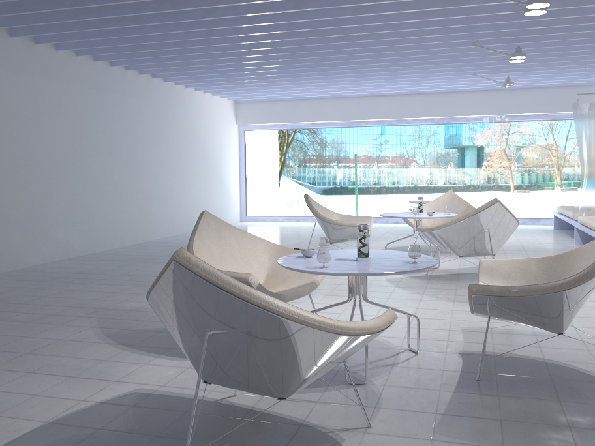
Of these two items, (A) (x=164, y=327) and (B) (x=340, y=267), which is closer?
(B) (x=340, y=267)

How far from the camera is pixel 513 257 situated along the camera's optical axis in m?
6.54

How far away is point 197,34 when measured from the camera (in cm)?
624

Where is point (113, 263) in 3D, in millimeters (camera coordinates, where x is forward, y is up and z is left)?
(6595, -454, 2079)

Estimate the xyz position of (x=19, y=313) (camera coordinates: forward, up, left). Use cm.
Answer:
(421, -66, 200)

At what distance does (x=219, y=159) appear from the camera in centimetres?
1111

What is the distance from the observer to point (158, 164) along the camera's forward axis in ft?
29.4

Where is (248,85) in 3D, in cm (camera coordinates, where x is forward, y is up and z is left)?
(981, 234, 84)

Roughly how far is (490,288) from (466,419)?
0.59 meters

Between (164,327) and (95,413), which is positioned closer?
(95,413)

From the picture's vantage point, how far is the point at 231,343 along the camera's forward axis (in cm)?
189

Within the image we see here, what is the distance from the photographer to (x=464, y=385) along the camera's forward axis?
266 cm

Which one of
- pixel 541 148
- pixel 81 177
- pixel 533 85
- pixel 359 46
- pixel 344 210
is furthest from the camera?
pixel 344 210

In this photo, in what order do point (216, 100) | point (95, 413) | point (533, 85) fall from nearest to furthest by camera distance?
point (95, 413), point (533, 85), point (216, 100)

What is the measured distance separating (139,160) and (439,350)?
633 centimetres

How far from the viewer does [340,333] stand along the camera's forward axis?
1838 mm

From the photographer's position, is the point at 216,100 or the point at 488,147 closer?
the point at 216,100

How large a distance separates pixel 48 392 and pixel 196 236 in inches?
47.1

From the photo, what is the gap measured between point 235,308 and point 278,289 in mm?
1772

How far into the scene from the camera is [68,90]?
275 inches

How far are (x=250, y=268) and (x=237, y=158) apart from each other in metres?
8.44

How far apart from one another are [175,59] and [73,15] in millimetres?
2101

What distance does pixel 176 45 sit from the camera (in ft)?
22.0
